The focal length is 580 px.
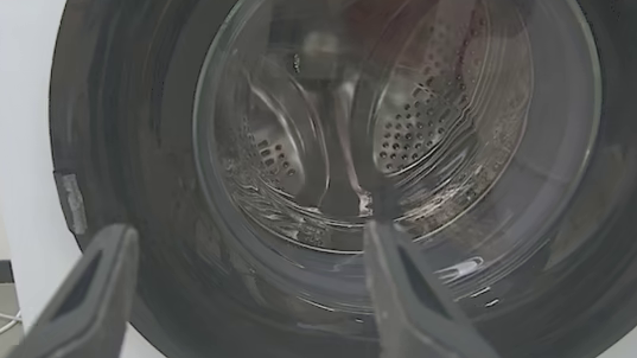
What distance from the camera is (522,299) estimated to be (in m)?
0.493

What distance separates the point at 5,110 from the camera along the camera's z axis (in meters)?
0.402

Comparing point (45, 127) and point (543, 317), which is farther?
point (543, 317)

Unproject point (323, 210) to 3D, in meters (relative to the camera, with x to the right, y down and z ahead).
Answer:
(0.003, 0.028, 0.519)

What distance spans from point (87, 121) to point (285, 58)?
15.7 cm

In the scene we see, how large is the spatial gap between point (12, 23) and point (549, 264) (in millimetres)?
442

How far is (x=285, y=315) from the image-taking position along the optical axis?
48.9 cm

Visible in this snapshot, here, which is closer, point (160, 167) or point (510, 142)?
point (160, 167)

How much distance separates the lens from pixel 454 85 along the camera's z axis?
1.603 ft

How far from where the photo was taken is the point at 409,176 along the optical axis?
1.700 ft

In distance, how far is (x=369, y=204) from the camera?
0.522m

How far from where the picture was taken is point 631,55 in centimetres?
42.5

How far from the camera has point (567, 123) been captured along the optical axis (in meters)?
0.487

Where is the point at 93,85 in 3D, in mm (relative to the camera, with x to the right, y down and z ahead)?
(-150, -62, 379)

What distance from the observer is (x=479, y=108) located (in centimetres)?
50.0

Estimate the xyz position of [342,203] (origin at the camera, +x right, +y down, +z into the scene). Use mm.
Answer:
(19, 22, 519)

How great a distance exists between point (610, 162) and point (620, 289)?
103 mm

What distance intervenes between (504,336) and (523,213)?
0.105m

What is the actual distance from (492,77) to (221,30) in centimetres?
22.0

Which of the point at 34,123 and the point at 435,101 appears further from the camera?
the point at 435,101
